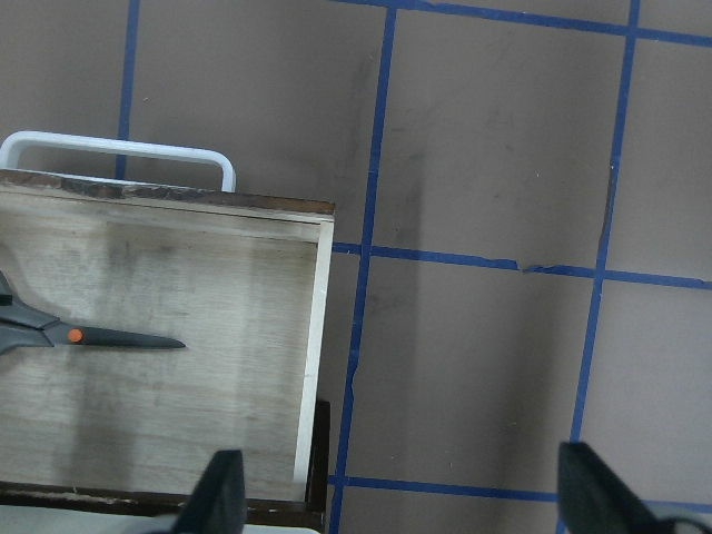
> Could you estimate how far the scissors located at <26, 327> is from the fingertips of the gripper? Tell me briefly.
Close to 0.343 m.
